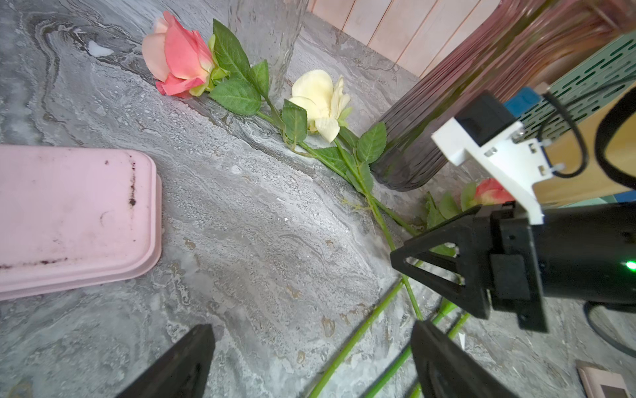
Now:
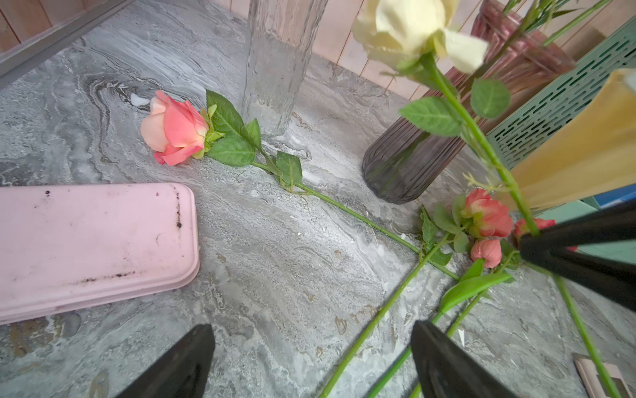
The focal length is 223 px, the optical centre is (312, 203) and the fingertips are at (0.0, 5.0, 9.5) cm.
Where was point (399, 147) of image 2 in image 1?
[405, 127]
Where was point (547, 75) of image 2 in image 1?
[608, 33]
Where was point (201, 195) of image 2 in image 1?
[170, 168]
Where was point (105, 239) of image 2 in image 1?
[30, 215]
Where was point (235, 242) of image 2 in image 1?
[208, 226]
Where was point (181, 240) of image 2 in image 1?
[134, 221]
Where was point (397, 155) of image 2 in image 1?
[402, 136]
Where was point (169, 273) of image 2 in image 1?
[114, 262]
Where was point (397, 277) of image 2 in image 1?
[395, 273]
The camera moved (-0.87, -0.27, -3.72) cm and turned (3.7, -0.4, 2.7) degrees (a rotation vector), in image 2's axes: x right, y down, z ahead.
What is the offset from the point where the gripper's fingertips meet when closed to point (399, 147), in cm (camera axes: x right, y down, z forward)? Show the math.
In image 1: (405, 127)
Lens distortion: small, but non-square pixels can throw off triangulation
Depth: about 29.0 cm
Right of the camera: about 11.3 cm
Down from the camera: about -6.9 cm
From the fingertips = (right, down, depth) - fingertips = (11.3, -6.9, 29.0) - (0.0, 5.0, 9.5) = (11.3, -11.9, 19.5) cm
Between the fingers? no
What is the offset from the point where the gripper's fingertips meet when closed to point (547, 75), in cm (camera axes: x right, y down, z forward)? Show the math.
In image 1: (608, 33)
Lens distortion: small
Corrected for the turn = (608, 33) rotated by (-3.7, 0.4, -2.7) degrees = (590, 40)
Shift in x = 590 - 547 = 43 px
Pixels from centre = 590 - 312 = 278 px
Depth = (focal length * move right - pixels from centre * move ahead) / shift = (223 * (-0.87) - 278 * (-3.72)) / 43 = (-194.01 - (-1034.16)) / 43 = 840.15 / 43 = 19.5 cm
Right of the camera: about 20.7 cm
Down from the camera: about -10.5 cm
From the fingertips = (right, down, depth) - fingertips = (20.7, -10.5, 19.5) - (0.0, 5.0, 9.5) = (20.7, -15.5, 10.0) cm
Between the fingers? no
